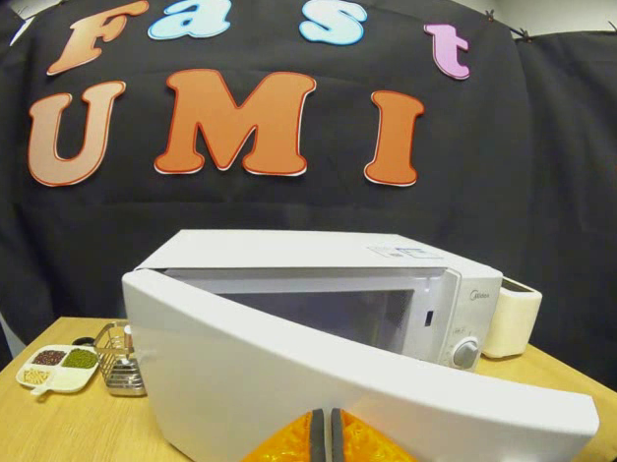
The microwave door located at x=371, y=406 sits 12.1 cm from the camera.
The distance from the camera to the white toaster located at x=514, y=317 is 50.5 cm.
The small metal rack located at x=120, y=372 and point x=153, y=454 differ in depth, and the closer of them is point x=153, y=454.
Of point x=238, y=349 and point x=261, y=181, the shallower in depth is point x=238, y=349.
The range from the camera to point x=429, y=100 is 83.9 cm.
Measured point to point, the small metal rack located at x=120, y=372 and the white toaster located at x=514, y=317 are 72.4 cm apart.
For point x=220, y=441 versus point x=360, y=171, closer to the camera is point x=220, y=441.
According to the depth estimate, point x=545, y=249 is 90.0 cm from the camera.
